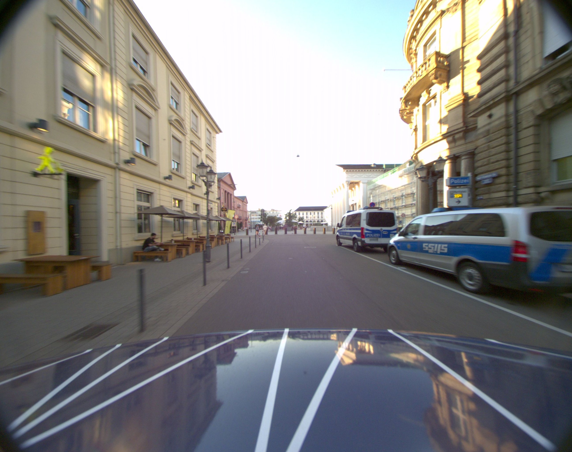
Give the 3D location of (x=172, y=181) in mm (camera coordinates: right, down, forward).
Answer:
(-6960, -2810, 12173)

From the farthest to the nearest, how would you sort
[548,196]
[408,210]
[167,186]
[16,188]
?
[408,210] > [167,186] > [548,196] > [16,188]

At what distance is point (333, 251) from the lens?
476 inches

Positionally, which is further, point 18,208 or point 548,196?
point 548,196

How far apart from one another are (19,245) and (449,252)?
11079mm

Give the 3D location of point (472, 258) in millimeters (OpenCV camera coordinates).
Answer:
(4030, 667, 4359)

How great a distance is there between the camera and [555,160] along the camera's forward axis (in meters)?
8.11

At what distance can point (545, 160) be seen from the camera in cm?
828

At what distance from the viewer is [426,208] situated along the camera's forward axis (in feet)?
52.6

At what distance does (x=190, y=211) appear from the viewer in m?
14.7

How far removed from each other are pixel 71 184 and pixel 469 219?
12.3 meters

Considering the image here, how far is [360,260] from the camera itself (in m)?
9.43

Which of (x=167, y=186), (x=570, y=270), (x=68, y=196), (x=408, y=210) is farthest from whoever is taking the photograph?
(x=408, y=210)

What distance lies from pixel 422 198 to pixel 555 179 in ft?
26.1

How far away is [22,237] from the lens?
5334 mm

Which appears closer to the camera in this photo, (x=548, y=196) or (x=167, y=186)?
(x=548, y=196)

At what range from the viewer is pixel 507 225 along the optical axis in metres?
3.76

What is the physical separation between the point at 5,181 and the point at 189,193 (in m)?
9.23

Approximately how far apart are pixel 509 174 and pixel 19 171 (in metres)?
17.8

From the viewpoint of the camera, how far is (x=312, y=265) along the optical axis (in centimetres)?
838

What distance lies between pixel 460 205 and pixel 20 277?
57.9ft

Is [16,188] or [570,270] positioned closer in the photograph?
[570,270]

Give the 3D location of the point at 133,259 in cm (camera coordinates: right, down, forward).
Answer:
(-673, 137, 878)
